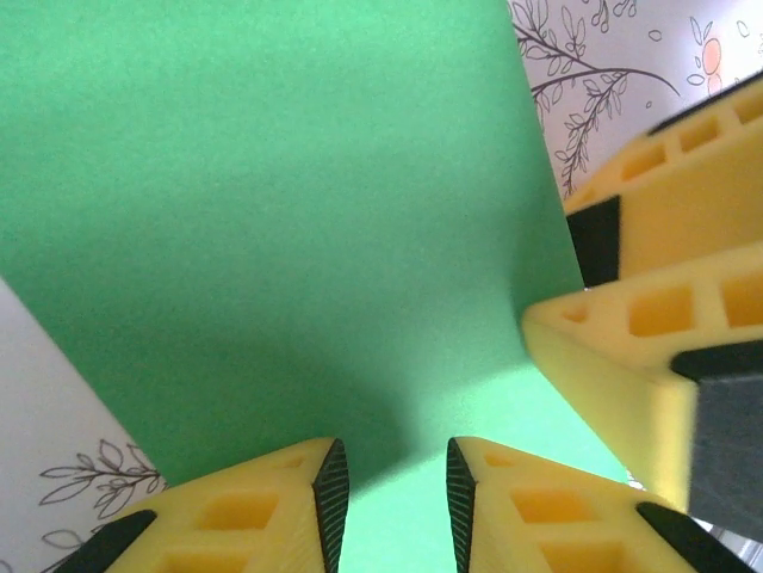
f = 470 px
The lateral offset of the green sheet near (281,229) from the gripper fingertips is 20 mm to the left.
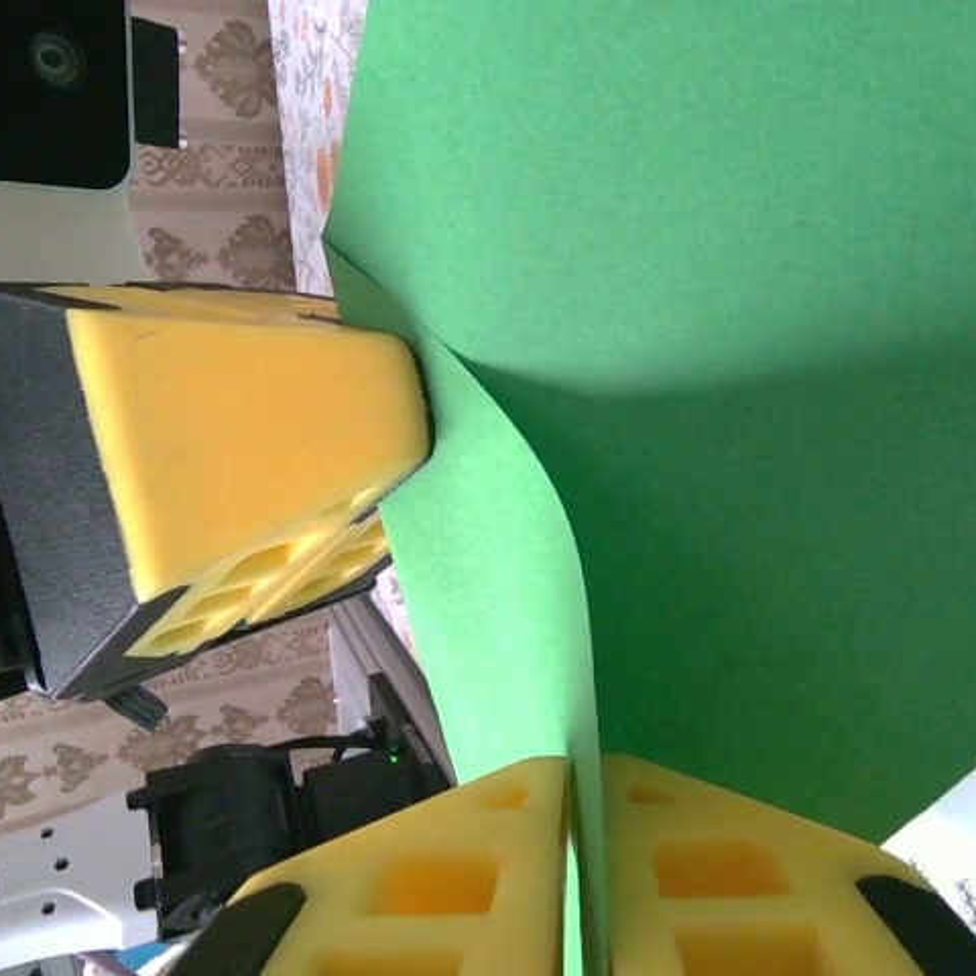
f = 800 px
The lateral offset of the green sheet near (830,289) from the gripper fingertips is 27 mm to the right.
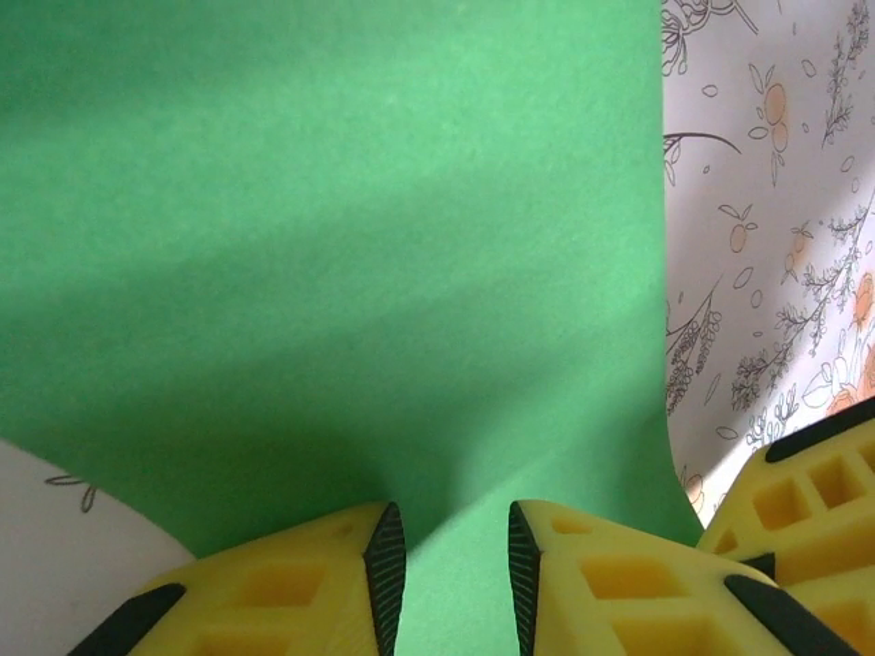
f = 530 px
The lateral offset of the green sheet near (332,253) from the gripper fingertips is 18 mm to the left.
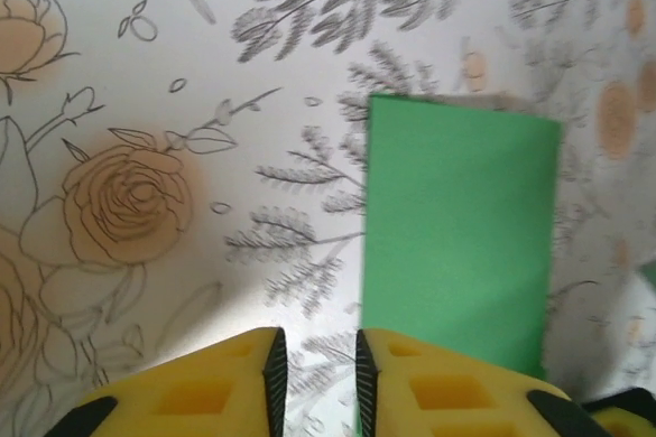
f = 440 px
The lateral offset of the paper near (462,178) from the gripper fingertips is 50 mm to the right.
